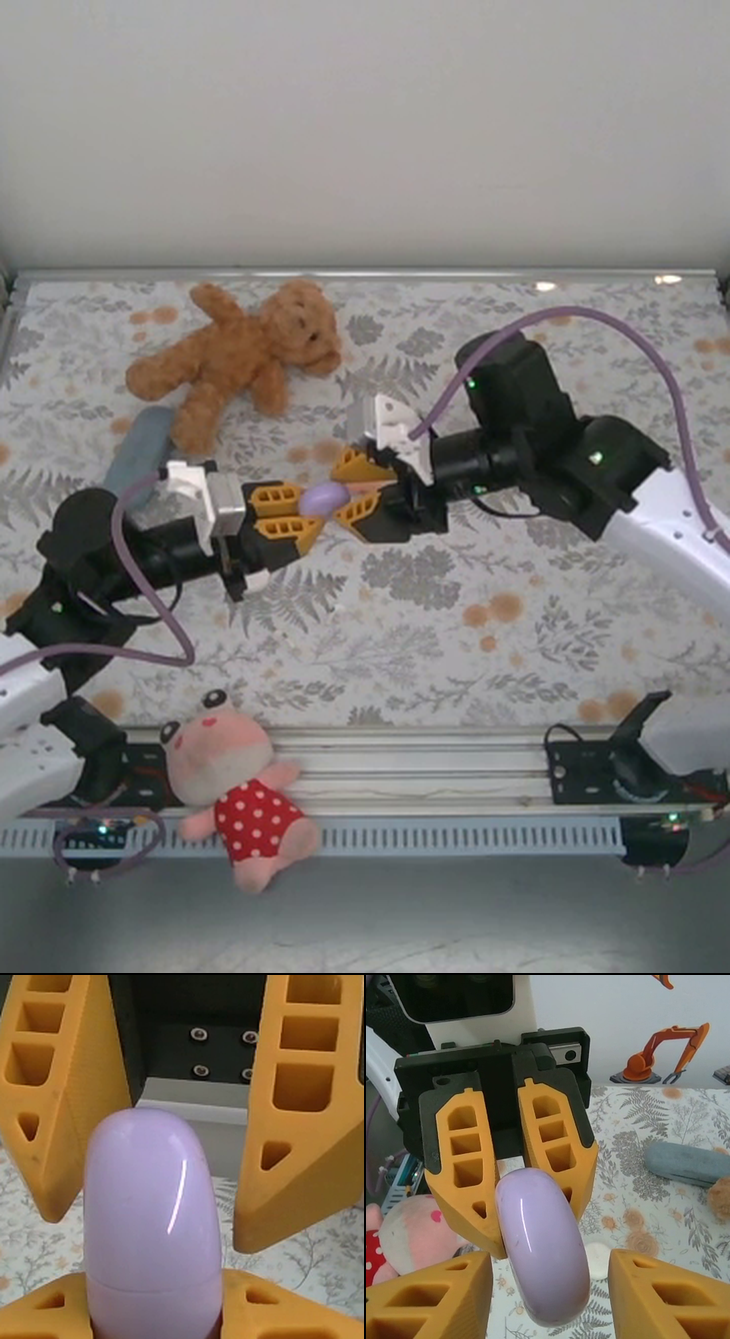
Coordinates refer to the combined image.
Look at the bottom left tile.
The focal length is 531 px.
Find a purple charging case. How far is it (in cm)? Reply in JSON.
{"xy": [155, 1214], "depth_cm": 7.1}
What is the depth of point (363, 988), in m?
0.11
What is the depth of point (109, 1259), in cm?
7.1
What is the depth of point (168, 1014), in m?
0.17
